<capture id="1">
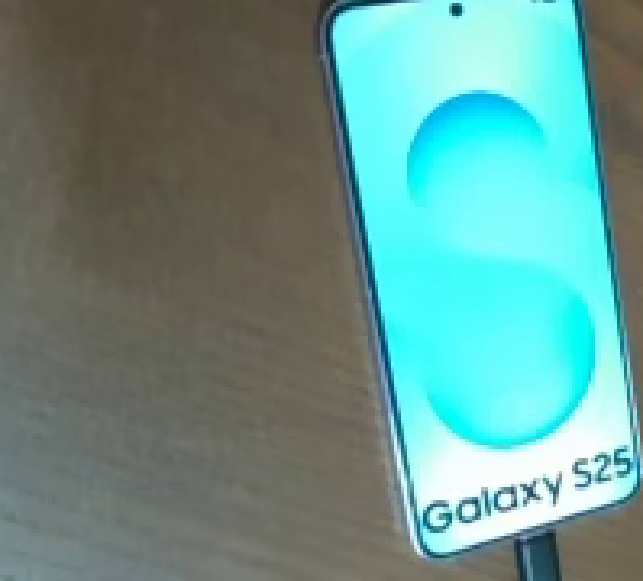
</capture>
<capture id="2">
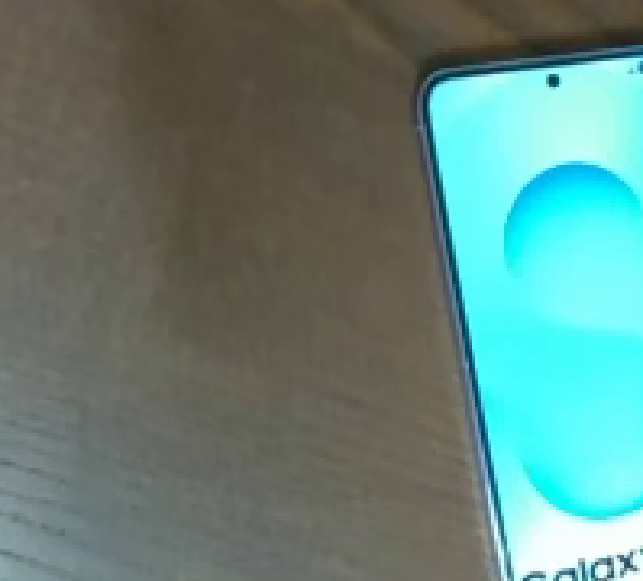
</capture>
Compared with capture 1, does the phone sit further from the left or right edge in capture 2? left
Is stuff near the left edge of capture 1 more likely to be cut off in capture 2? no
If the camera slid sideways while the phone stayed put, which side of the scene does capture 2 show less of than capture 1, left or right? right
